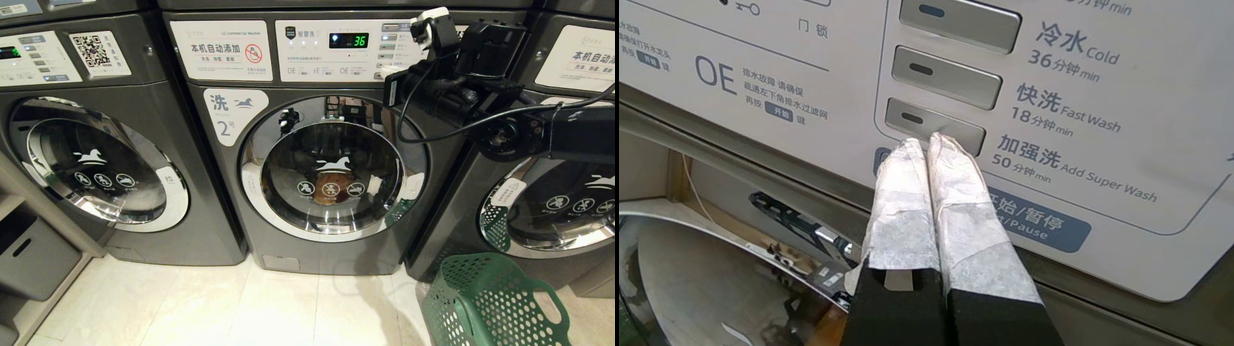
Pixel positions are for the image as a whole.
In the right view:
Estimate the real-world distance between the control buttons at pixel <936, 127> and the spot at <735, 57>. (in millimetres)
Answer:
Somewhere around 70mm.
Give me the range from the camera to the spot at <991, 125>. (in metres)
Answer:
About 0.121m from the camera.
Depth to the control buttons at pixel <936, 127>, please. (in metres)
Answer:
About 0.127m from the camera.
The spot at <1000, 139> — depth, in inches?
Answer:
Maybe 4.8in.
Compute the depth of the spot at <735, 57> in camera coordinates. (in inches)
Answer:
I'd estimate 5.4in.
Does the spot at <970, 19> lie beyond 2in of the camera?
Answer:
Yes.
